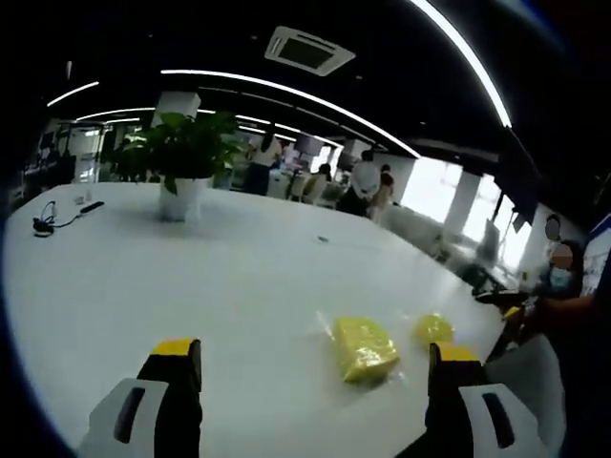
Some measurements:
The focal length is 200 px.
- the potted plant near (x=184, y=157) camera range: 38.6 cm
- camera depth of the surface at (x=190, y=224): 47.6 cm
- farther from viewpoint the surface at (x=262, y=168) vs the surface at (x=276, y=98): the surface at (x=276, y=98)
- the surface at (x=300, y=246) distance from lens: 57.0 cm
- the surface at (x=455, y=216) depth value: 359.0 cm
- range the surface at (x=455, y=216) to the potted plant near (x=184, y=157): 466.6 cm
